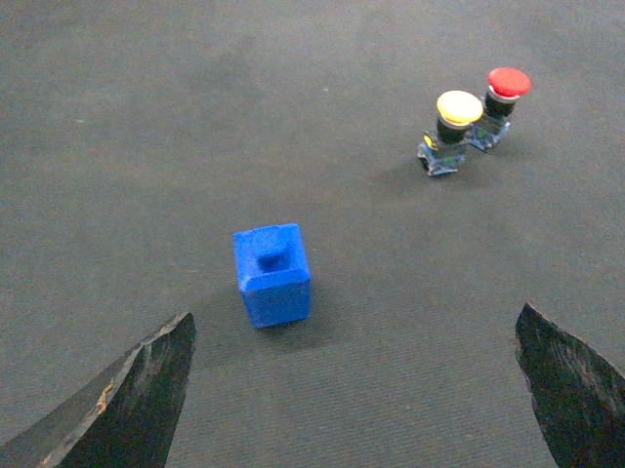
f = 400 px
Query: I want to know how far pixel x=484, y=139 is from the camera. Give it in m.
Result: The camera is 0.410 meters from pixel x=484, y=139.
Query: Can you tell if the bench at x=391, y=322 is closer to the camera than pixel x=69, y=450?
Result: No
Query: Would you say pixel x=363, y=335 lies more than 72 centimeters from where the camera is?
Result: No
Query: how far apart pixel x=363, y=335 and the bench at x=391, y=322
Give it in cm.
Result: About 2.5 centimeters.
